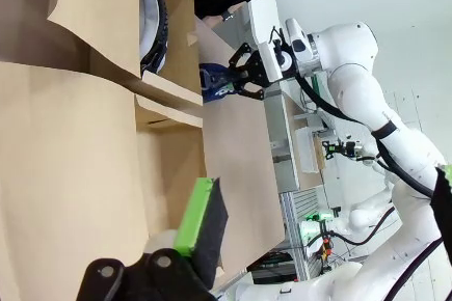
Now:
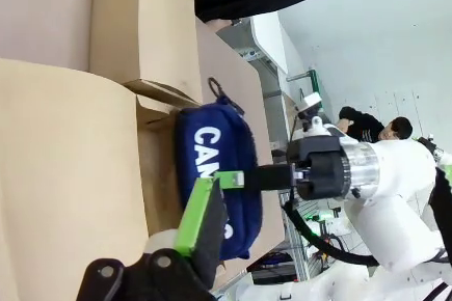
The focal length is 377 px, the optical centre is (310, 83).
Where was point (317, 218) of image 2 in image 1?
[317, 218]
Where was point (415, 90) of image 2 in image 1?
[414, 90]
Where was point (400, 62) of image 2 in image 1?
[400, 62]
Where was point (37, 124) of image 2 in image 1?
[37, 125]
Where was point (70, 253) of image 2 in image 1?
[69, 254]
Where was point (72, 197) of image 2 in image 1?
[71, 198]
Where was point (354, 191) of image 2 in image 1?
moved
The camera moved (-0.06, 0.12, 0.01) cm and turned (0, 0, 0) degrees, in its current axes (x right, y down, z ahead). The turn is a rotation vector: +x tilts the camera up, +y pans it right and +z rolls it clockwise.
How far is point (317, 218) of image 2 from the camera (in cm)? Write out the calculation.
Same point in image 1: (317, 218)
Lens distortion: too large to triangulate
Estimated depth ≈ 218.0 cm
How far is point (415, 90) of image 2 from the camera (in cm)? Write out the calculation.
Same point in image 1: (414, 90)
Lens distortion: small
With the camera's turn undone = (414, 90) rotated by (0, 0, 0) degrees = (414, 90)
Disparity in x = 414 - 415 = -1 px, too small to triangulate
Estimated depth ≈ 373.2 cm
